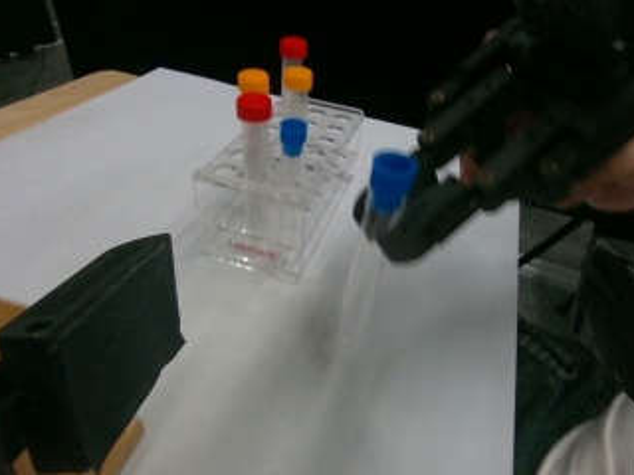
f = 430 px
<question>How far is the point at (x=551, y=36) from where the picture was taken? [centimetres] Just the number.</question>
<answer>17.4</answer>
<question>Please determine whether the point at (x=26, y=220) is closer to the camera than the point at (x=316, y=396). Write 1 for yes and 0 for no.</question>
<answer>0</answer>
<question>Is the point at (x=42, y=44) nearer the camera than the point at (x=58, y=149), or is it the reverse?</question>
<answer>point at (x=58, y=149)</answer>
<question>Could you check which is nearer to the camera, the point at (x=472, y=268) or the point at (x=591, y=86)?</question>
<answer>point at (x=591, y=86)</answer>
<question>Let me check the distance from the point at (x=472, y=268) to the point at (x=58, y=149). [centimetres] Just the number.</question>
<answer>40.4</answer>
